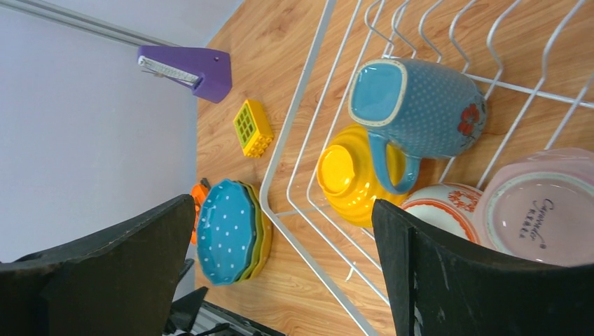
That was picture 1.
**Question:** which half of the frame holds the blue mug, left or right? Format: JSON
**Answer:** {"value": "right"}

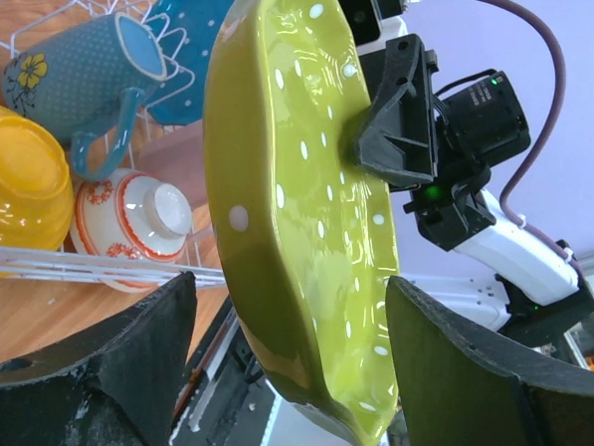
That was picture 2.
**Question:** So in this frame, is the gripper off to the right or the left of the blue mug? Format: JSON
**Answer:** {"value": "right"}

